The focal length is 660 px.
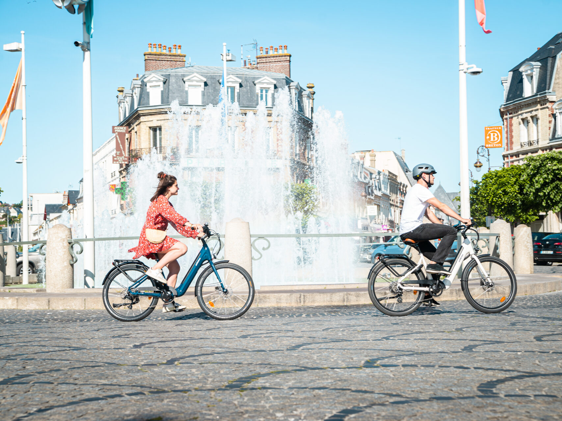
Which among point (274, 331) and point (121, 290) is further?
point (121, 290)

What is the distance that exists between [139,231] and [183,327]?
14735 mm

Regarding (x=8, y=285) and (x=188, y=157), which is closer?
(x=8, y=285)

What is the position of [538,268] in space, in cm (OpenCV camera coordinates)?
(1012, 227, 2585)

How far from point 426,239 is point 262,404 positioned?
14.6 feet

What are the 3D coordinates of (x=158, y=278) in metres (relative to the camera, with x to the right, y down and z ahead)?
(-1.40, 0.77, 7.58)

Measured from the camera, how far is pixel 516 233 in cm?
1414

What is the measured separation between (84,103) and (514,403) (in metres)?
10.2

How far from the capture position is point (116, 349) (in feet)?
18.2

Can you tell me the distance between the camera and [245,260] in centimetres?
1042

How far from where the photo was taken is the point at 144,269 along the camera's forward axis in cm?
773

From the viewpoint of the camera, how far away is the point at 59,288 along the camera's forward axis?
438 inches

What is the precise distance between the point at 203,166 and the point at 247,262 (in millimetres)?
27400

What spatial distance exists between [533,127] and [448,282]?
48886mm

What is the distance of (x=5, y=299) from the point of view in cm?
1028

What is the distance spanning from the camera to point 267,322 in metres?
7.51

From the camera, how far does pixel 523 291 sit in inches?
439

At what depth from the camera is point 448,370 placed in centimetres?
432

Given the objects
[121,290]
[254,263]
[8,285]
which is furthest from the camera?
[254,263]

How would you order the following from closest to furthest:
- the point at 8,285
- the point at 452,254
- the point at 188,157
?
the point at 452,254 < the point at 8,285 < the point at 188,157

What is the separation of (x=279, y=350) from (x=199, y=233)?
2622 mm

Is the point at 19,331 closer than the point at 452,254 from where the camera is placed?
Yes

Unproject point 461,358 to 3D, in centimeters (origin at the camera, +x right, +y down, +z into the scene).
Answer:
(130, 107, 474)
